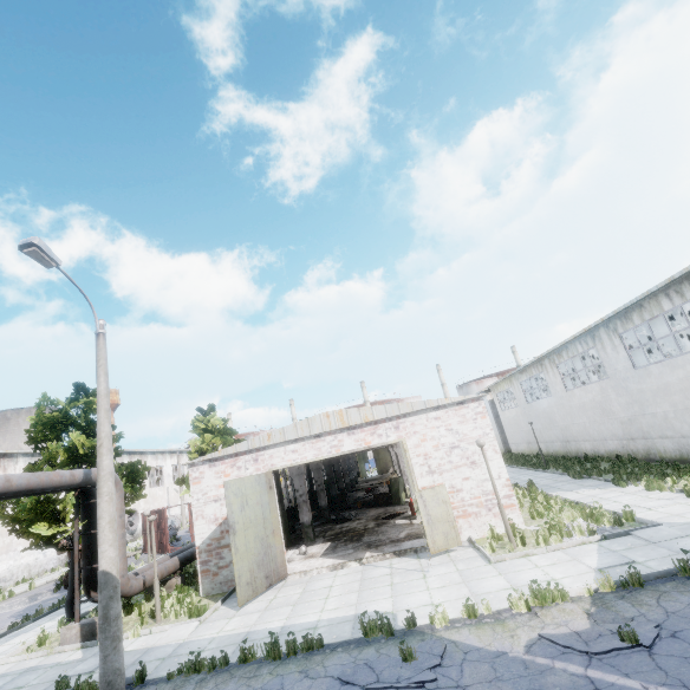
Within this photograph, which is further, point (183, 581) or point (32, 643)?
point (183, 581)

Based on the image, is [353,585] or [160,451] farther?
[160,451]

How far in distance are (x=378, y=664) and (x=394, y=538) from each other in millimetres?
9855

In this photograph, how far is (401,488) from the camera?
2536 cm

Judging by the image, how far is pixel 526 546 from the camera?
12204 millimetres

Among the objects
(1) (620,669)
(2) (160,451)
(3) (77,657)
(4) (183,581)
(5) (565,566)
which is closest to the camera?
(1) (620,669)

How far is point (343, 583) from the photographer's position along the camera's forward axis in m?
12.5

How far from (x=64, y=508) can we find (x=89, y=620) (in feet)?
12.9

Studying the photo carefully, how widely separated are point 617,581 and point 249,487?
11.0m

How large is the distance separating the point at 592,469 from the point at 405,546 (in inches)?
500

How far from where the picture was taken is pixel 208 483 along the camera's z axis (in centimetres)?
1566

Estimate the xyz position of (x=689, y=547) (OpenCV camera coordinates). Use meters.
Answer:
(8.42, 4.99, 9.54)

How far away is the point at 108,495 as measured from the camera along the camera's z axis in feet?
30.2

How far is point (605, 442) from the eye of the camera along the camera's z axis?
82.5 feet

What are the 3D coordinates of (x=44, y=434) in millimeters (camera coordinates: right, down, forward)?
(-12205, 3661, 15023)

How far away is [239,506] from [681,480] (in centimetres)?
1662

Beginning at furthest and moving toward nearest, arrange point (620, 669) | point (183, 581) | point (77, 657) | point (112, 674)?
point (183, 581), point (77, 657), point (112, 674), point (620, 669)

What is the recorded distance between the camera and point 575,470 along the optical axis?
71.4 feet

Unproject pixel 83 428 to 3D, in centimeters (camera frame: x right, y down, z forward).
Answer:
(-1099, 354, 1558)

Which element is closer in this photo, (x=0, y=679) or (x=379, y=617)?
(x=379, y=617)

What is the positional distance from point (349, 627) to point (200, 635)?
4753 mm

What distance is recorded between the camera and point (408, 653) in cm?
719

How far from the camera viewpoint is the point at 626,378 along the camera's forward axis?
70.8 ft
